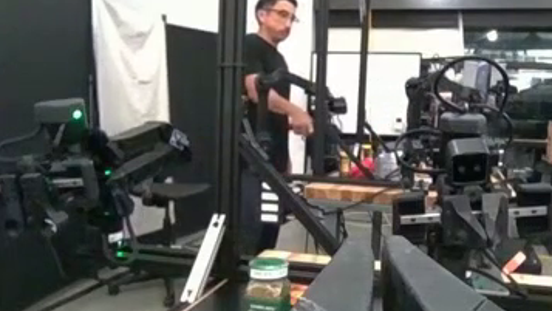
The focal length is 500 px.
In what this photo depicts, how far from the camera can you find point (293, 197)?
84.2 centimetres

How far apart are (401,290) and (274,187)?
773 millimetres

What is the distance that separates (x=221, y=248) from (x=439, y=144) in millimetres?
449

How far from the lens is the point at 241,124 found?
0.885 m

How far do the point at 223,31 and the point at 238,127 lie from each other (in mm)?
165

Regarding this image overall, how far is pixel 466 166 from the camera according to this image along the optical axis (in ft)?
1.859

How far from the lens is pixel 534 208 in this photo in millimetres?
552

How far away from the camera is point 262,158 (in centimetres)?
86.6

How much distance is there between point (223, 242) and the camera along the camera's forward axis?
89.4 cm

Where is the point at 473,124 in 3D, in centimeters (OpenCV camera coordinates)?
(25.5, -4.0, 61.5)

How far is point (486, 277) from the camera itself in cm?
75.9

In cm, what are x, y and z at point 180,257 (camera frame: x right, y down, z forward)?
(-18.0, 19.5, 96.5)

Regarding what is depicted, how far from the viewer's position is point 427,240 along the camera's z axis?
0.584 meters

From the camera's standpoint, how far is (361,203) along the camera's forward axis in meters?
1.905

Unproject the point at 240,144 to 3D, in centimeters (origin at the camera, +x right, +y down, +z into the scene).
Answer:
(-5.9, -1.8, 88.0)
